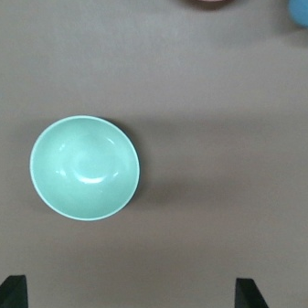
From the camera's point of view, is the green bowl at <84, 166> more than 9 in away? Reply YES or NO.
YES

Say whether the point at <202, 50> is located less than 38 in from the camera that shot this. Reply YES or NO.
YES

Tell me the distance between the green bowl at <84, 166> and the point at <171, 175>. I need it in inches.
about 4.7 in

If I'm looking through this camera, how far away is the point at <261, 300>? I need it in inches.
about 5.0 in

Camera-to-point at <146, 25> range? I need it in inches.
about 17.5 in

